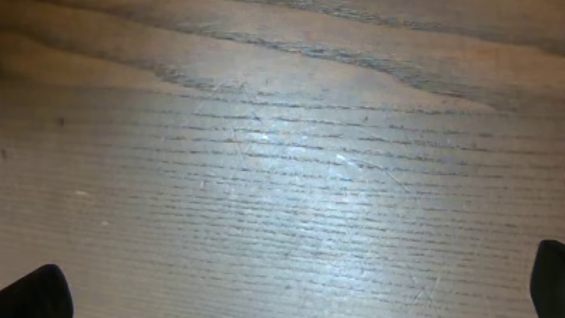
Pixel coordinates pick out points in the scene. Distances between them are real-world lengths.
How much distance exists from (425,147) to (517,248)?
55 mm

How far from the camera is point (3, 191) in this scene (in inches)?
8.32

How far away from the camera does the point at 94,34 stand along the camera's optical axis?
0.532ft

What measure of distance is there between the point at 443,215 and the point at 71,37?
15.2cm

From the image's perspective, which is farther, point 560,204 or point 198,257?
point 198,257

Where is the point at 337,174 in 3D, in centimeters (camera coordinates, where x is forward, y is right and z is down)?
(17.1, 2.0, 0.6)

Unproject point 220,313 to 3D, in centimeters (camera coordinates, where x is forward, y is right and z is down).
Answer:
(22.2, -2.9, 7.2)

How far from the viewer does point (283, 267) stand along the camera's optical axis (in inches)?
7.88

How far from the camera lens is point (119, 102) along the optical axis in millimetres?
174

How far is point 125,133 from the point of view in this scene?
0.181 metres

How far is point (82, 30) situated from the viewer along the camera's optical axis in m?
0.162

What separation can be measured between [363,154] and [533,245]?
0.072m

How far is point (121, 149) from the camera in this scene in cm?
18.5

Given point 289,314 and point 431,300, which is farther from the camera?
point 289,314

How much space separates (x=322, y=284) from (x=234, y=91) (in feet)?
0.306

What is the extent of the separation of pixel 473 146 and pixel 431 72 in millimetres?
31

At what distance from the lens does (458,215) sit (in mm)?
170

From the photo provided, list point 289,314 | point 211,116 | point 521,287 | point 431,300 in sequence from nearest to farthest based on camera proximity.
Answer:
1. point 521,287
2. point 211,116
3. point 431,300
4. point 289,314

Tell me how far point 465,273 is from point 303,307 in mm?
71

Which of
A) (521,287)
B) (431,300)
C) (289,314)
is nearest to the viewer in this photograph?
(521,287)

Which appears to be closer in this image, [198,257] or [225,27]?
[225,27]

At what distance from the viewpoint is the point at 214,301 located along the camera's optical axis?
219mm

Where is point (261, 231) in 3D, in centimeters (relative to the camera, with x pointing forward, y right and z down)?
(19.3, -0.9, 2.9)
